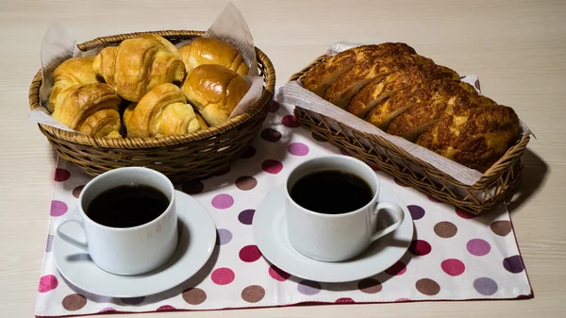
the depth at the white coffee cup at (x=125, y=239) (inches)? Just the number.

35.8

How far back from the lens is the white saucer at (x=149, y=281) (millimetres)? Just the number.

943

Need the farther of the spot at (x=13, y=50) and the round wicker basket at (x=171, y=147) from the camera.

spot at (x=13, y=50)

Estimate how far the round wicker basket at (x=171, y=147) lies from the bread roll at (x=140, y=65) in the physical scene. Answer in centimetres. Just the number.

11.2

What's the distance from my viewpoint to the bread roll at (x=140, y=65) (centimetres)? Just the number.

107.3

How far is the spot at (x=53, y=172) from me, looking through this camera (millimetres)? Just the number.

1103

